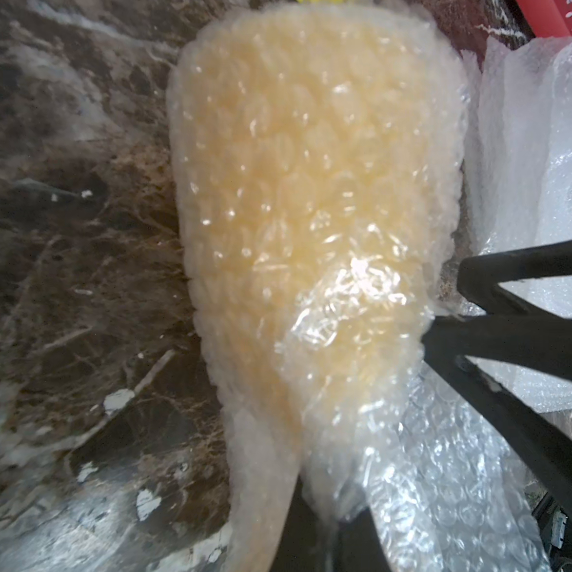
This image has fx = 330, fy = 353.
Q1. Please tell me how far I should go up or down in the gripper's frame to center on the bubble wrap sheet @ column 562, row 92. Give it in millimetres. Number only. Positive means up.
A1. 97

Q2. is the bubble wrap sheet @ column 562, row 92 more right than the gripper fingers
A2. yes

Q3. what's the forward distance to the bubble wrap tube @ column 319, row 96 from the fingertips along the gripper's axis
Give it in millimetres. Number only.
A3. 15

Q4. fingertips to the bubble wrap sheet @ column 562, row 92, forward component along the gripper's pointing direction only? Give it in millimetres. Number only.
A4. 202

